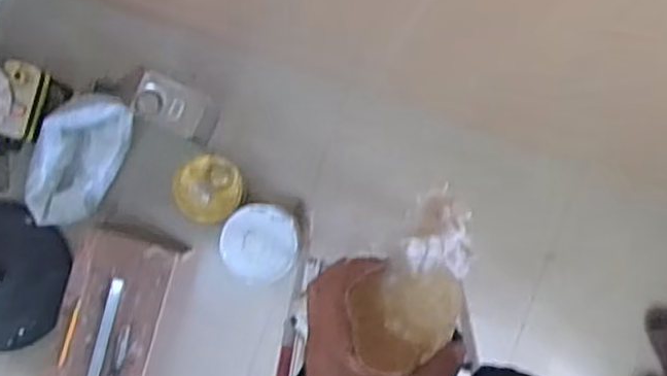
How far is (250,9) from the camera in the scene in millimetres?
1870

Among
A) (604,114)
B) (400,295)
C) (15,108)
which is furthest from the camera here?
(604,114)

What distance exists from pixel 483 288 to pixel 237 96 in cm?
80.6

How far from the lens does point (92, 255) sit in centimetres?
168.7

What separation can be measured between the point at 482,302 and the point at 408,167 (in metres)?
0.39

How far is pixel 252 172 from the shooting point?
6.426ft

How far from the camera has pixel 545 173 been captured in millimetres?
1890

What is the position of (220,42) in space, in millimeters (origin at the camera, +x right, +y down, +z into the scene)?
(-292, -374, 1885)

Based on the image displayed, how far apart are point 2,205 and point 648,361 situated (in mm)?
1691

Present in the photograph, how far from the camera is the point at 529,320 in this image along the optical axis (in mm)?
1928

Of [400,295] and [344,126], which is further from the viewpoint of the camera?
[344,126]

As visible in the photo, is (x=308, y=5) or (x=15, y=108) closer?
(x=15, y=108)

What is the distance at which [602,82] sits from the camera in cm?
182.3

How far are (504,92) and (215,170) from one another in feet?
2.40

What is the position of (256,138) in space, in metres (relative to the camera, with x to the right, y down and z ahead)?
(-0.208, -0.133, 1.968)

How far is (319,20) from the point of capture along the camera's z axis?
6.058 feet

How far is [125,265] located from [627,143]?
1.23 meters

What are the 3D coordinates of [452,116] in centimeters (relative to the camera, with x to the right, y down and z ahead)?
(28.8, -17.4, 187.6)

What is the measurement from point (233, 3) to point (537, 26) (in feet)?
2.40

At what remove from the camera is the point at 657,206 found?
1880 mm

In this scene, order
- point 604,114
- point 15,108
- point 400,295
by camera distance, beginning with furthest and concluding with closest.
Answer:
point 604,114
point 15,108
point 400,295

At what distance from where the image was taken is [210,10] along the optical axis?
6.046 feet
